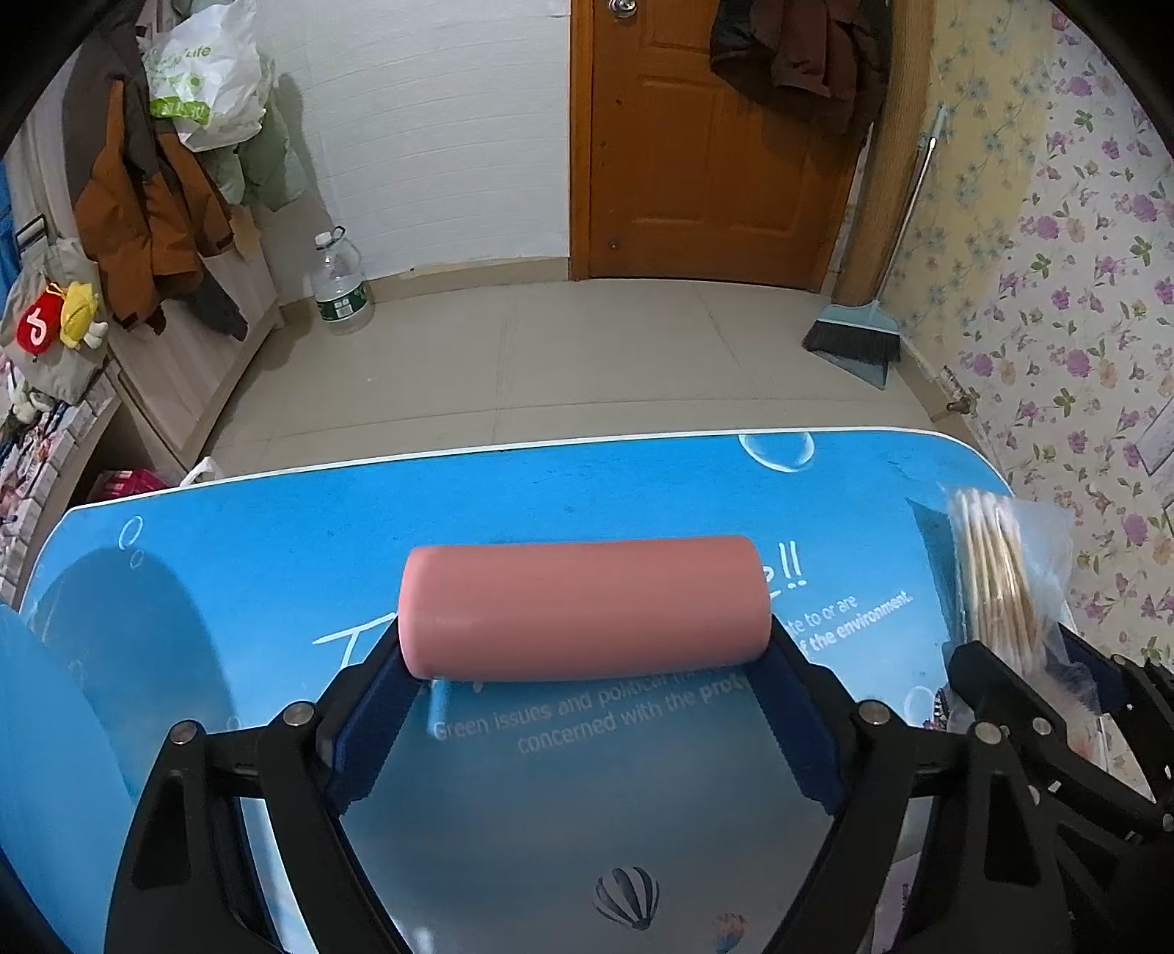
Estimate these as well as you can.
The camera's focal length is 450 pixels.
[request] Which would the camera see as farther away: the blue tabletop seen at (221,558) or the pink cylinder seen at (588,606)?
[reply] The blue tabletop.
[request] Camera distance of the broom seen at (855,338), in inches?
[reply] About 41.5 inches.
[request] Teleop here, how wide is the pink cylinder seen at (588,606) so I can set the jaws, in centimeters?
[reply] About 3.2 centimeters.
